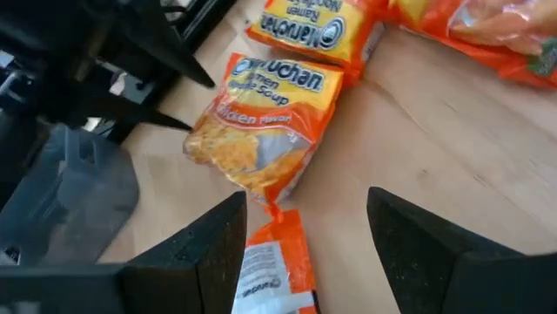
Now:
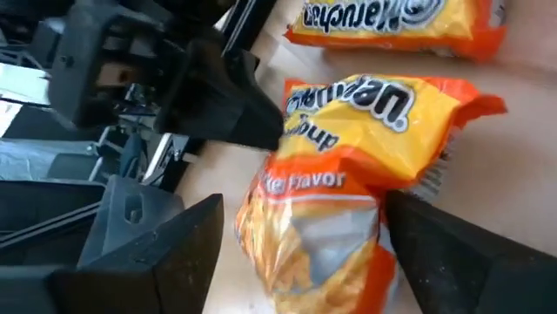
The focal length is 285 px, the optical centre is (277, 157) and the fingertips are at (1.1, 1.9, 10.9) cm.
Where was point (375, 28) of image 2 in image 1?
[305, 43]
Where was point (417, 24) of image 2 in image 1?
[326, 48]
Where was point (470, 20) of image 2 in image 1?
[351, 53]
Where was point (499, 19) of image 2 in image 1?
[367, 56]
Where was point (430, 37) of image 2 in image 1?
[331, 56]
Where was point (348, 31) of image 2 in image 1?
[289, 41]
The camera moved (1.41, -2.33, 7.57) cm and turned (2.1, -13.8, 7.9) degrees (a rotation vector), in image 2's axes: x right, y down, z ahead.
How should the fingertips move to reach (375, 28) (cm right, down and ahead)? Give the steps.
Same point in image 1: (305, 43)
Lens distortion: small, but the shift is too small to rely on once the turn is undone
Depth by eye ≈ 13.8 cm
Right of the camera = (x − centre x) × depth / focal length = (375 − 277) × 13.8 / 285 = 4.7 cm
Down from the camera = (y − centre y) × depth / focal length = (28 − 157) × 13.8 / 285 = -6.2 cm
From the fingertips = (right, down, depth) − fingertips = (4.7, -6.2, 13.8) − (1.1, 1.9, 10.9) = (3.6, -8.1, 2.9) cm
If I closed now, would that point be between the fingertips? no
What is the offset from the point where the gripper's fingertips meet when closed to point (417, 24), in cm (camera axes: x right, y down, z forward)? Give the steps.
Same point in image 1: (326, 48)
Lens distortion: small
Corrected for the turn = (326, 48) rotated by (-2.1, 13.8, -7.9) degrees = (384, 42)
Disparity in x = 384 − 417 = -33 px
Pixels from centre = 384 − 277 = 107 px
Depth = (focal length × move right − pixels from centre × move ahead) / disparity = (285 × 1.41 − 107 × 7.57) / (-33) = (401.85 − 809.99) / (-33) = -408.14 / (-33) = 12.4 cm
Right of the camera ≈ 6.2 cm
Down from the camera ≈ -5.9 cm
From the fingertips = (right, down, depth) − fingertips = (6.2, -5.9, 12.4) − (1.1, 1.9, 10.9) = (5.1, -7.8, 1.5) cm
If I closed now, would that point be between the fingertips? no
